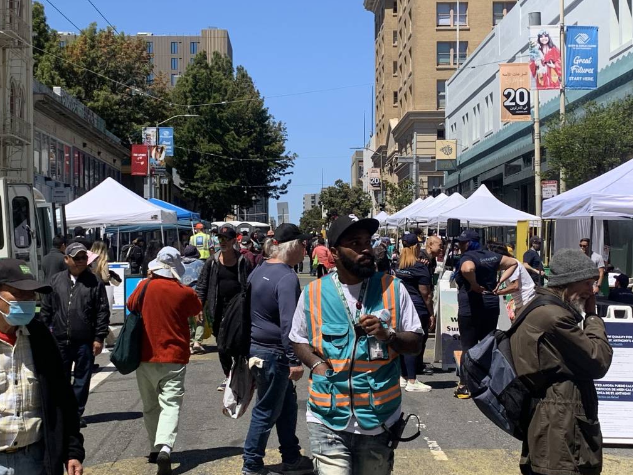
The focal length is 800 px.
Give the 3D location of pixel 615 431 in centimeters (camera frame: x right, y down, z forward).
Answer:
(263, 171, 704)

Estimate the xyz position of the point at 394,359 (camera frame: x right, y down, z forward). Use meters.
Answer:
(0.39, 0.61, 4.00)

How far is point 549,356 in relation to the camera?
3.95m

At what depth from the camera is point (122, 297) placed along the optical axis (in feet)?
53.4

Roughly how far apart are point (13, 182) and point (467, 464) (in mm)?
10400

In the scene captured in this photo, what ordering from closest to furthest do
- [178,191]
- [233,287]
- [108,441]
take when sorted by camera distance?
[108,441] < [233,287] < [178,191]

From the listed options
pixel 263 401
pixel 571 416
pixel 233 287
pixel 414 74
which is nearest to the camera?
pixel 571 416

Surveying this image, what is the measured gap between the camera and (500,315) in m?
10.7

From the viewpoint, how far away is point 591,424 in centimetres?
397

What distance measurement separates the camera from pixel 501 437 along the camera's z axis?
737cm

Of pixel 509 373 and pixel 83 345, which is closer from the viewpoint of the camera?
pixel 509 373

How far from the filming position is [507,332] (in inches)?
165

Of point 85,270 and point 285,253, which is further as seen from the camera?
point 85,270

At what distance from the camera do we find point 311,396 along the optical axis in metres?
4.08

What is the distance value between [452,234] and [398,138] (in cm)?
5248

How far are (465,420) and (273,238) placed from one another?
2979 mm

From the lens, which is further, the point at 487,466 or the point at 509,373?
the point at 487,466

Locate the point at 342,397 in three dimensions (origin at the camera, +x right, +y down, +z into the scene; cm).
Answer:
(13, 78, 390)

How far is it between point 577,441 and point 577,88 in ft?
62.1

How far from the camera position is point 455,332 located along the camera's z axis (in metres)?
10.7

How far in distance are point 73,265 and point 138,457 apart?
1.88m

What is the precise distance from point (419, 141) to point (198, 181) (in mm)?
17864

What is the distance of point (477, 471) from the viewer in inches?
248
